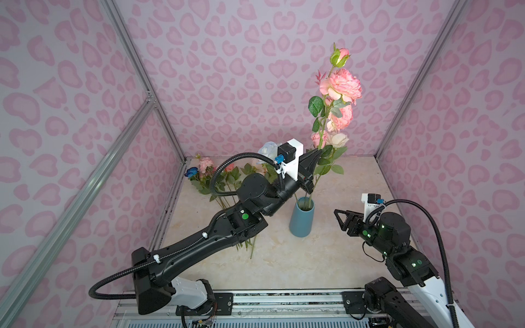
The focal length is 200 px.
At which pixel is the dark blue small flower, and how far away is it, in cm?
(192, 172), 107.0 cm
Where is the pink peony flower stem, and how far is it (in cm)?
(205, 163), 104.6 cm
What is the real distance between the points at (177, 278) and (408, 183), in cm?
107.1
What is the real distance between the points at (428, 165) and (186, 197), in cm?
115.5
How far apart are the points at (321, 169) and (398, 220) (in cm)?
28.4
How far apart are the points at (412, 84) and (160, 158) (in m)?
1.254
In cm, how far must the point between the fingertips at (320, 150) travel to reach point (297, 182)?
10.6
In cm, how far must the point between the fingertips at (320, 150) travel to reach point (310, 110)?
13.3
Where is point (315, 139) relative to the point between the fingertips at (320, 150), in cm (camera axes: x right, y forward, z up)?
2.2, 15.2, 5.4
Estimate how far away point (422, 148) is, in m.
0.923
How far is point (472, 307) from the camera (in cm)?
70.2
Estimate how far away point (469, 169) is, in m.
0.715
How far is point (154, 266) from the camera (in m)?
0.401
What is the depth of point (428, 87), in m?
0.871
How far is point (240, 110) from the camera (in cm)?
103.3
